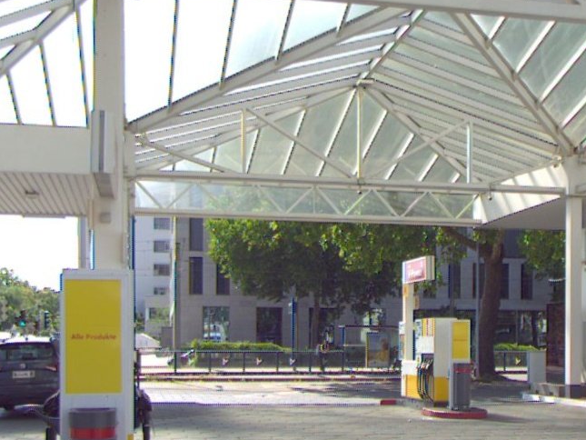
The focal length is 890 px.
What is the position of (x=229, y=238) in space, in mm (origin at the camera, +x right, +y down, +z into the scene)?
(-4857, 1419, 69224)

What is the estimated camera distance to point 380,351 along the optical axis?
48553 millimetres

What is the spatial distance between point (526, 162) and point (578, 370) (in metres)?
5.43

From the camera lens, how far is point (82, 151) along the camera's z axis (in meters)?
7.67

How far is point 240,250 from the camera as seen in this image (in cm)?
7037

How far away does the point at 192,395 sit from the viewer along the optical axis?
21.0m

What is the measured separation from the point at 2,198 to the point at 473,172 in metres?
13.5

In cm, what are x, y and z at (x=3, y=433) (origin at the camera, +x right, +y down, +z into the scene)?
(-418, 295, 1279)

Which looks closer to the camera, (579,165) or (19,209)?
(579,165)

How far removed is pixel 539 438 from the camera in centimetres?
1223

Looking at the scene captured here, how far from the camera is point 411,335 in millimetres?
19625

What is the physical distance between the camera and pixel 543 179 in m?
22.3

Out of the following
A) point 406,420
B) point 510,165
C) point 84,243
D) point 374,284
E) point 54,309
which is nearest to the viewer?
point 54,309

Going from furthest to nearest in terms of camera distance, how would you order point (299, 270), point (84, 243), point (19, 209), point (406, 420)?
point (299, 270)
point (19, 209)
point (406, 420)
point (84, 243)

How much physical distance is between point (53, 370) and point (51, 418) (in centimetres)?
29

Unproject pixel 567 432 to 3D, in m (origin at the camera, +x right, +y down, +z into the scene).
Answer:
(4.06, 2.99, 12.80)

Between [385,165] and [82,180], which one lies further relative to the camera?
[385,165]

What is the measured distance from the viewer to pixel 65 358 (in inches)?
226

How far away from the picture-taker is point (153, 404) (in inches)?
716

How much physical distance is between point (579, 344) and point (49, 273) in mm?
19519

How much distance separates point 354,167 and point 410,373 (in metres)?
4.88

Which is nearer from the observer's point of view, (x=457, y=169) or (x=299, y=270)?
(x=457, y=169)

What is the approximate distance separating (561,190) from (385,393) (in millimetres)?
6544
